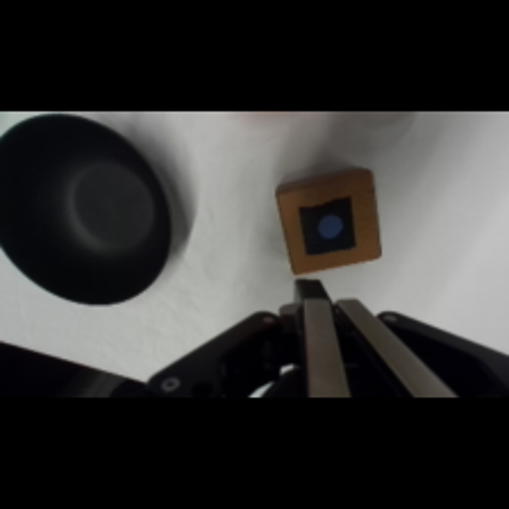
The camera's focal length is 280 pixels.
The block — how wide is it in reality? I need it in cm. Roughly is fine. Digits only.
8
